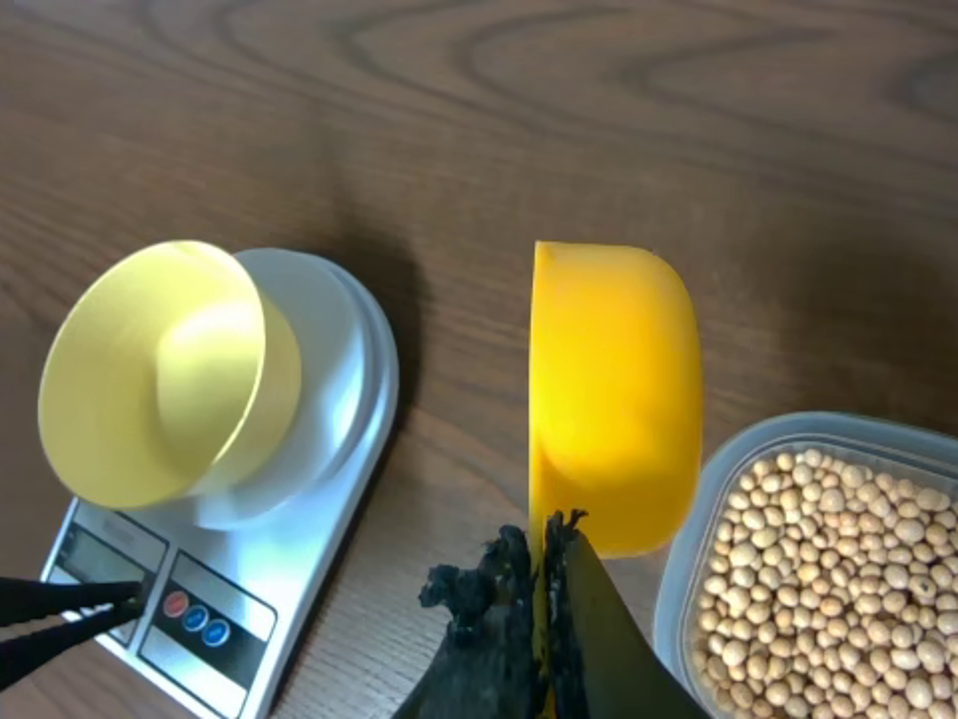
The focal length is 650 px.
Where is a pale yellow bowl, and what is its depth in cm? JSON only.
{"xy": [156, 372], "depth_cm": 32.7}
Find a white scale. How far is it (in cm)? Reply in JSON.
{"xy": [336, 380], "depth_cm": 30.0}
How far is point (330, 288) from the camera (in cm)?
31.7
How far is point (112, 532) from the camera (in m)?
0.33
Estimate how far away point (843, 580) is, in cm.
21.3
